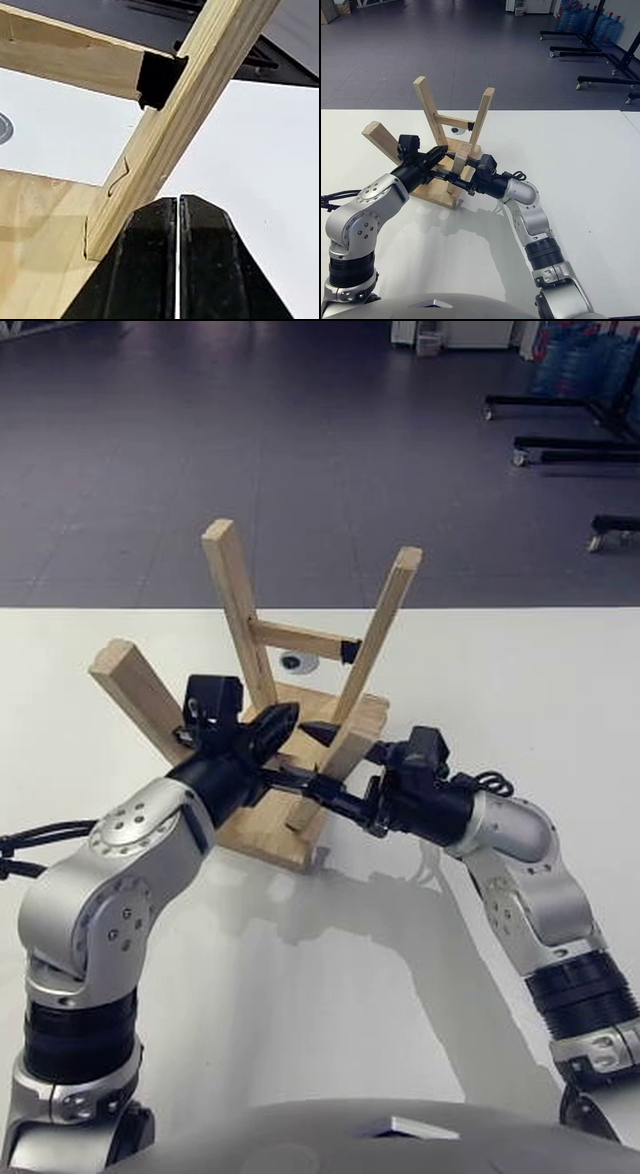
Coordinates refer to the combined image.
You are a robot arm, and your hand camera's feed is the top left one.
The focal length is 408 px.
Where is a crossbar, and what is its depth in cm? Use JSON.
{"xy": [12, 34], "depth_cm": 16.2}
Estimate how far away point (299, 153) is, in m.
0.488
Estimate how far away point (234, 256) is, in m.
0.076
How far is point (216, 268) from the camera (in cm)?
7.3
